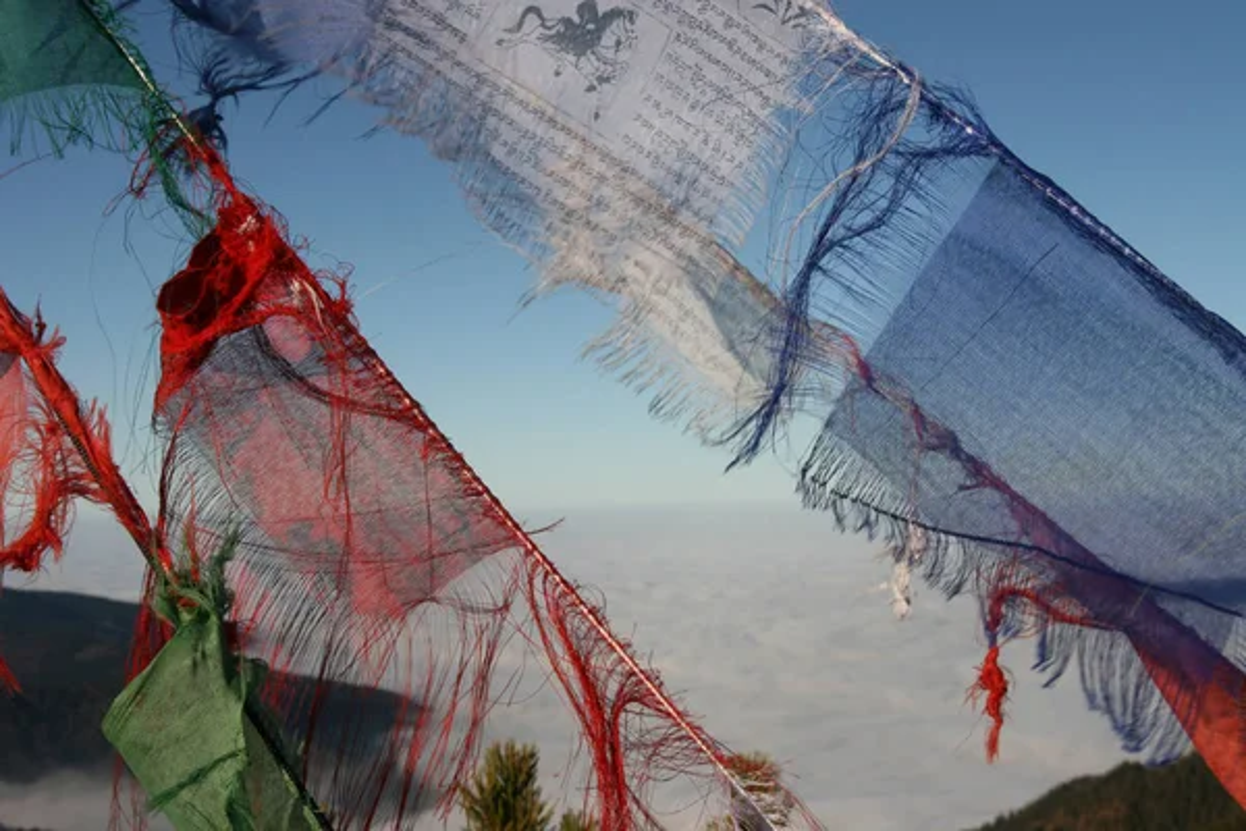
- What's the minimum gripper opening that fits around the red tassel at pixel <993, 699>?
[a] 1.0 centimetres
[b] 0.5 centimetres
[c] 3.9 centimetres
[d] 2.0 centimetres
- [d]
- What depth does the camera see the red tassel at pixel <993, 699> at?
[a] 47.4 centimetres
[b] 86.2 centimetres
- [b]
